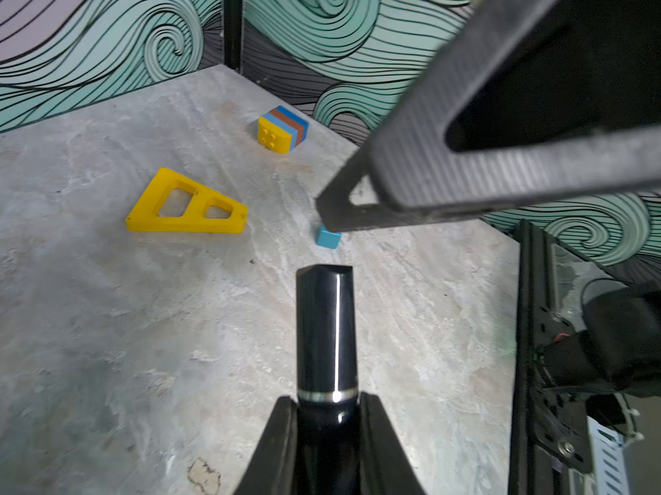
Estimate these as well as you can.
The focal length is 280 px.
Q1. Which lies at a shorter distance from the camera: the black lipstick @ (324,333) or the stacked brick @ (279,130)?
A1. The nearer one is the black lipstick.

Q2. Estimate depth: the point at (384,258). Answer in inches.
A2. 16.4 in.

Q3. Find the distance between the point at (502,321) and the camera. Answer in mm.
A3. I'd estimate 408 mm.

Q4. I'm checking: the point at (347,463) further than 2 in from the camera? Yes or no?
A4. Yes.

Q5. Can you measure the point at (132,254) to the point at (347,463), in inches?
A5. approx 13.1 in

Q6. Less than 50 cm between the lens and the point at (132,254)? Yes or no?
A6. Yes.

